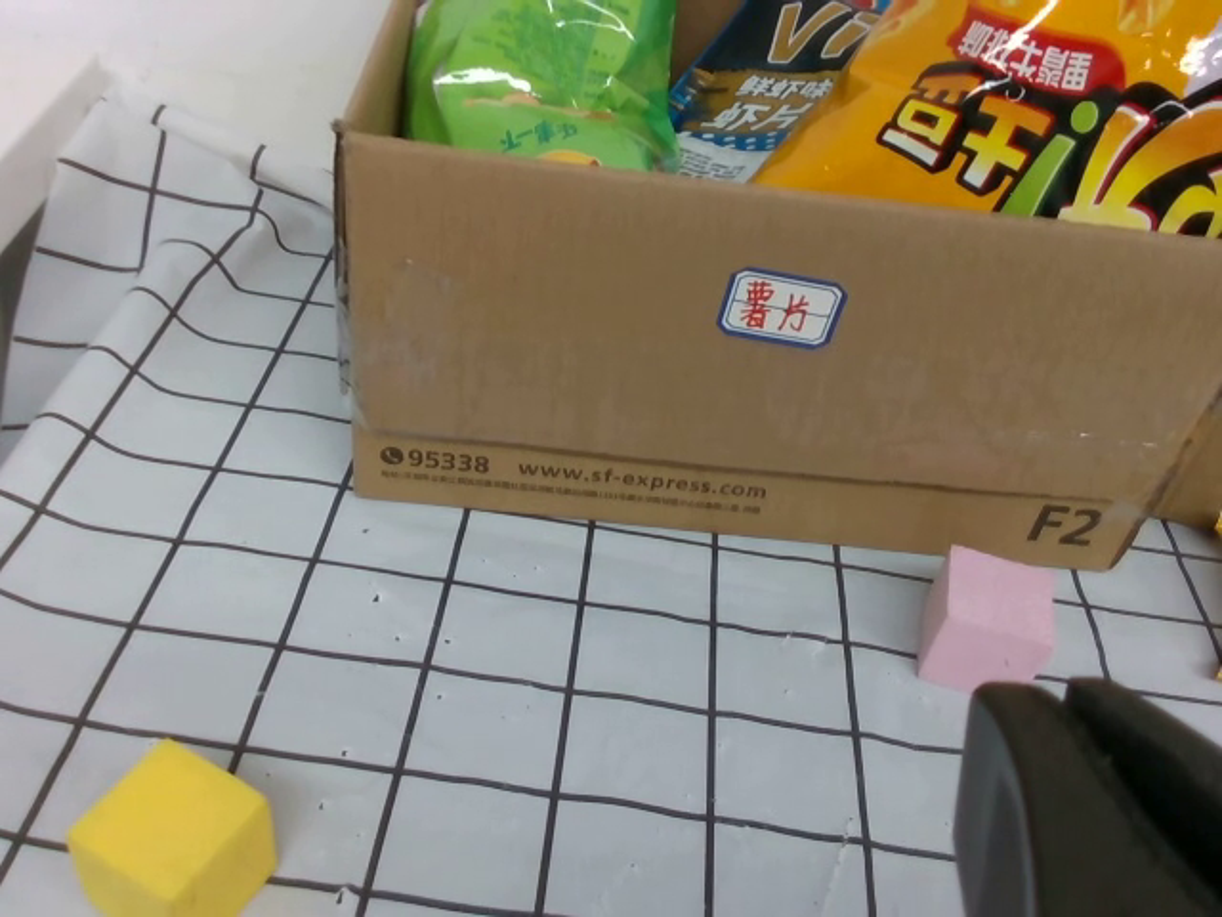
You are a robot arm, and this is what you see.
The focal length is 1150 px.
1. What's the grasp width for the pink cube in centimetres? Just the number.
4.7
2. From this vantage point, how far off is the pink cube in centimetres? Just the number.
40.7
